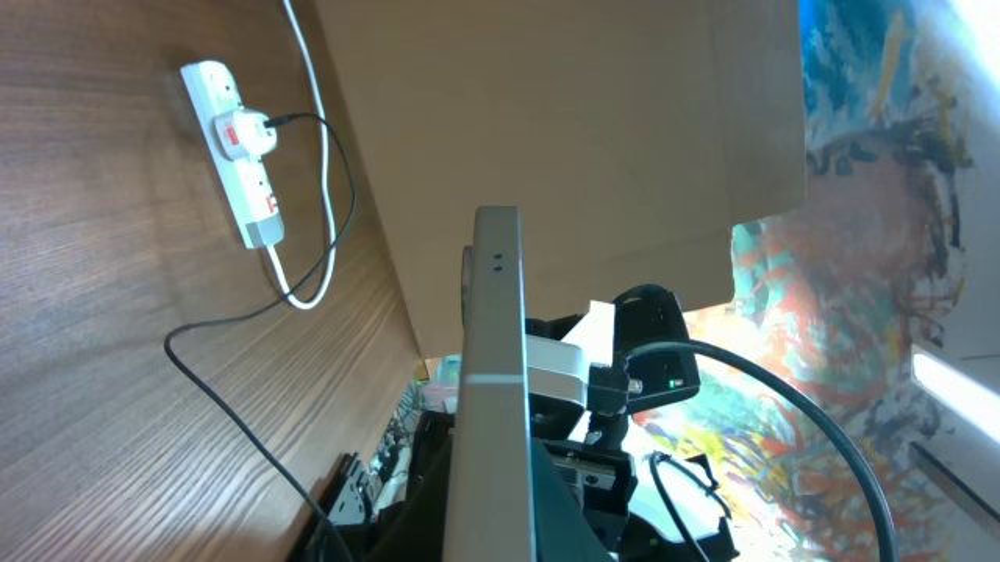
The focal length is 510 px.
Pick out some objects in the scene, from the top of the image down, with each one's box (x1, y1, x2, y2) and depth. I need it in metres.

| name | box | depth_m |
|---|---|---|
| cardboard box | [317, 0, 805, 357] | 0.903 |
| colorful abstract painting | [638, 0, 975, 562] | 2.470 |
| white power strip | [181, 61, 284, 250] | 0.528 |
| white power plug | [214, 109, 277, 161] | 0.524 |

